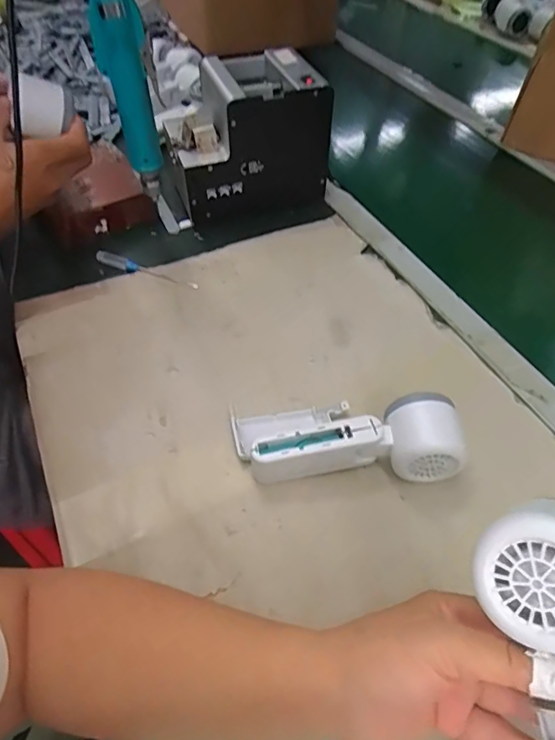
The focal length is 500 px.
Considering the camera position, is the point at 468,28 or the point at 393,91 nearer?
the point at 468,28

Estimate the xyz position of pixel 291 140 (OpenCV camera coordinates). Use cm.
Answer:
(1.6, -27.2, 58.8)

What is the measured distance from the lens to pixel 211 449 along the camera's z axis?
422 millimetres

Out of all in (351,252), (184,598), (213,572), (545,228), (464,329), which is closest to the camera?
(184,598)

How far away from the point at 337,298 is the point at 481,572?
0.353 m

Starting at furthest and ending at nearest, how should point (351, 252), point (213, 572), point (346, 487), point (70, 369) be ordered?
1. point (351, 252)
2. point (70, 369)
3. point (346, 487)
4. point (213, 572)

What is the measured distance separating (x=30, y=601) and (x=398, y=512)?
0.262m

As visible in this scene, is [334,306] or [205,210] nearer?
[334,306]

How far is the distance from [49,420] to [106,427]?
0.051 meters

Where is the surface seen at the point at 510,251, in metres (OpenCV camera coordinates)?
(0.466, -0.237, 0.990)

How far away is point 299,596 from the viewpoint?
0.349 metres

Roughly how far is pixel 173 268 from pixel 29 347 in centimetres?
17.6

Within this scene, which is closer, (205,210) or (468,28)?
(205,210)

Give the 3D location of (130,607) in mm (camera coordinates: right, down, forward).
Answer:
(-84, 135, 282)

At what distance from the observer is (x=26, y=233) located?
0.549 m

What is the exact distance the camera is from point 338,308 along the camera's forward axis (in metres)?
0.524

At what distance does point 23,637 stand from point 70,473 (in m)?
0.150

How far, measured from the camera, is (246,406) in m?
0.453

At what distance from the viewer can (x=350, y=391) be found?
460 millimetres

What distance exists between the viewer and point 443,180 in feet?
3.652

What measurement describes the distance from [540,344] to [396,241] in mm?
563

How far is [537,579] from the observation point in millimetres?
213

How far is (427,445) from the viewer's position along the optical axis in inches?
14.62
